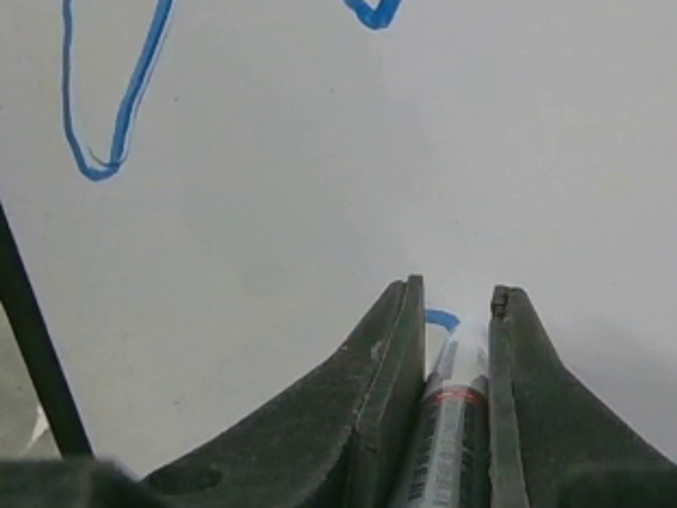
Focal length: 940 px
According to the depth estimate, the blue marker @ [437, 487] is 9.0 cm from the camera.
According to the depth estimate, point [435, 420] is 11.1 cm from the camera.
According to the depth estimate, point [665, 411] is 21.1 cm from the camera.
